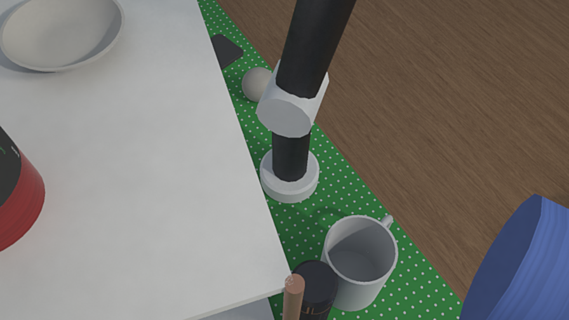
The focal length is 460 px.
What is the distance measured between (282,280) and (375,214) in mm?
390

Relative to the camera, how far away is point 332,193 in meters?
0.707

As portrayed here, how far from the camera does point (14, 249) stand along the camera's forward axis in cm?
33.3

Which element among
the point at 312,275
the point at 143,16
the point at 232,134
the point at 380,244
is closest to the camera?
the point at 232,134

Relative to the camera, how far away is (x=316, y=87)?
19.96 inches

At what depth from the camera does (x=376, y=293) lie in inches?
22.53

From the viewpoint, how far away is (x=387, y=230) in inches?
21.72

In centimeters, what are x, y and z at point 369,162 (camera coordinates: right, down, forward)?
(27.4, 0.9, 148.2)

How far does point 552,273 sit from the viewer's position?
23.9 centimetres

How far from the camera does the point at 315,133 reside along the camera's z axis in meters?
0.767

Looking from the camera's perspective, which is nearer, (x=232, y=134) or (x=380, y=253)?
(x=232, y=134)

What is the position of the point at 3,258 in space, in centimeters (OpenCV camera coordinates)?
(-20.0, 7.0, 32.9)

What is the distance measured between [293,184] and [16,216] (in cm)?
40.3

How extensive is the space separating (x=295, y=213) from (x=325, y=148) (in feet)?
0.417

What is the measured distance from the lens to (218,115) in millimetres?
402

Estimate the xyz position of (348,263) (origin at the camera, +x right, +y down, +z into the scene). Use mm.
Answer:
(89, 144, 642)

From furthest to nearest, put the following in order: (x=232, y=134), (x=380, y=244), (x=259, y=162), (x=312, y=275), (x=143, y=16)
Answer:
(x=259, y=162), (x=380, y=244), (x=312, y=275), (x=143, y=16), (x=232, y=134)

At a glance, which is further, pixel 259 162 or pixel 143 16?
pixel 259 162

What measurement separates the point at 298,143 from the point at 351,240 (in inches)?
5.94

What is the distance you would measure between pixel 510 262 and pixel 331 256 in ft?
1.301

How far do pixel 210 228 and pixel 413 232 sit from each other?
1110 mm

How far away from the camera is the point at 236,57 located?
848 mm

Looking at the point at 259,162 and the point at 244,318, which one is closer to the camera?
the point at 244,318
